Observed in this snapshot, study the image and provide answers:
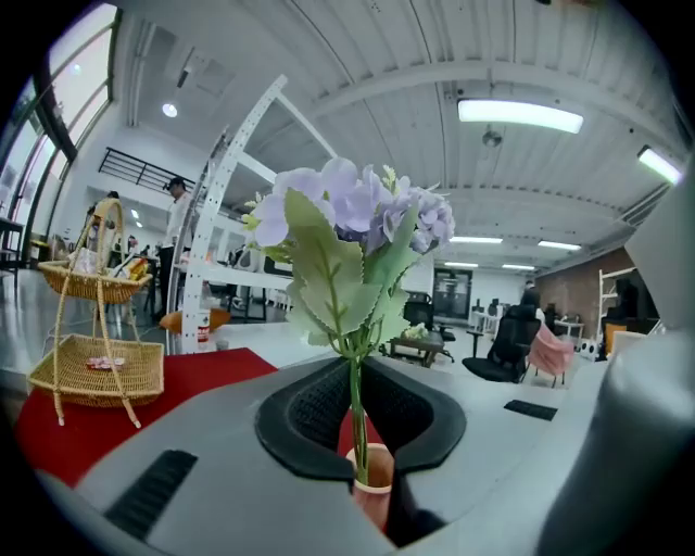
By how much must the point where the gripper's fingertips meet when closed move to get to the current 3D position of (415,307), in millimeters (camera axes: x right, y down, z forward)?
(996, 437, 2346)

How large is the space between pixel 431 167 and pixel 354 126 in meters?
1.21

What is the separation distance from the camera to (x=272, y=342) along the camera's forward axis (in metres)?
0.88

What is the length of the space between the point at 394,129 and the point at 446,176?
1.10 m

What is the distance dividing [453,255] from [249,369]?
5.17 m

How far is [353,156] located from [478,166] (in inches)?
68.93

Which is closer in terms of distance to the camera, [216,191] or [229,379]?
[229,379]

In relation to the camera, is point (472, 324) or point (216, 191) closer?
point (216, 191)

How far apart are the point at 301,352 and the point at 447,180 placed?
2916 millimetres

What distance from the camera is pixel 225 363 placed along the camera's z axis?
37.1 centimetres

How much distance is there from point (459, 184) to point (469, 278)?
10.572 feet

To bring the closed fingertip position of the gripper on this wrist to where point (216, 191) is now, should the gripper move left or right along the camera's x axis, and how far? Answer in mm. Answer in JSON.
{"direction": "left", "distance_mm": 438}

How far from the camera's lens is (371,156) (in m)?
2.00

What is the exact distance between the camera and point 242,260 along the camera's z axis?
2.473 feet

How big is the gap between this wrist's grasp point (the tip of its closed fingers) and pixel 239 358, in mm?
513

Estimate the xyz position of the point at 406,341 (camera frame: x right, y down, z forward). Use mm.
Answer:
(489, 574, 1356)

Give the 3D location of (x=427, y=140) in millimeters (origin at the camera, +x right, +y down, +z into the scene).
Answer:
(911, -1635, 1532)

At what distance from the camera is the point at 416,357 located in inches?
66.28

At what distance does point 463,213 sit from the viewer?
111.59 inches

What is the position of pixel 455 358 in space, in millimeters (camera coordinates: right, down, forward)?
(1849, 1464, 2455)

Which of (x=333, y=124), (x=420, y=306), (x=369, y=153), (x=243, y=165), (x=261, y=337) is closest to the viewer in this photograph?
(x=243, y=165)

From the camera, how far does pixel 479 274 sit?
4.17 metres

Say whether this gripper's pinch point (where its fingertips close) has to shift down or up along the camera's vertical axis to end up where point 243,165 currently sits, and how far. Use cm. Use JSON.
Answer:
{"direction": "up", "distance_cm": 45.9}

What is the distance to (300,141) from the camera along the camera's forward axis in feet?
2.65

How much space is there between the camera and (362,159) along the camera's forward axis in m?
2.07

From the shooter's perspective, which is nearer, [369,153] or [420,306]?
[369,153]

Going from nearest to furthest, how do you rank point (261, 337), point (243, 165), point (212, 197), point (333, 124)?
point (212, 197)
point (243, 165)
point (261, 337)
point (333, 124)
